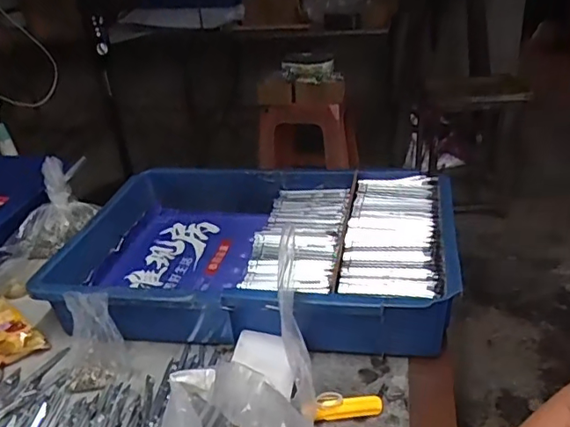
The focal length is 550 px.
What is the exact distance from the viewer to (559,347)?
4.333 feet

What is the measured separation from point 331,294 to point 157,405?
18.4 centimetres

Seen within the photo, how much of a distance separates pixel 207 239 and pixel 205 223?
0.127 feet

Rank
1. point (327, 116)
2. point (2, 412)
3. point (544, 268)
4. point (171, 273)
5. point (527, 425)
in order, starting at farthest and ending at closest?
point (327, 116) > point (544, 268) > point (171, 273) > point (2, 412) > point (527, 425)

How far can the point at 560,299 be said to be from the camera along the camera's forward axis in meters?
1.426

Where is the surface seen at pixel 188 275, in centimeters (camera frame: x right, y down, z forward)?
(-11.7, 7.5, 67.3)

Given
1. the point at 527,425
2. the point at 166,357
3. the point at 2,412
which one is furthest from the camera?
the point at 166,357

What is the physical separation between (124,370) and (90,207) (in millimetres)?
286

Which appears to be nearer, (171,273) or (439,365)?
(439,365)

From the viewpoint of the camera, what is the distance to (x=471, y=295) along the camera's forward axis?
57.10 inches

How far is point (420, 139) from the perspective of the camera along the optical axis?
1.882 metres

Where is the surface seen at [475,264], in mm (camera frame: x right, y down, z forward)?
(549, 145, 1574)

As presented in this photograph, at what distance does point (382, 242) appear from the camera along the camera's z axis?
1.913 ft

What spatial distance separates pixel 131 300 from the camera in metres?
0.531

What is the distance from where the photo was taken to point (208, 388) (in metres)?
0.420

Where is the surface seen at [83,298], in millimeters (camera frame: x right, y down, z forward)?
(-190, 80, 523)

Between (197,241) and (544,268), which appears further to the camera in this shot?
(544,268)

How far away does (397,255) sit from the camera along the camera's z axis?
1.840 ft

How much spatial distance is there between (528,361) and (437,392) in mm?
947

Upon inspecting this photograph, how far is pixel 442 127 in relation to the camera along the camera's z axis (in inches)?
73.13

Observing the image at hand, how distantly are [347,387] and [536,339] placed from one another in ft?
3.360

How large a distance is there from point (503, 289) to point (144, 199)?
1.079 metres
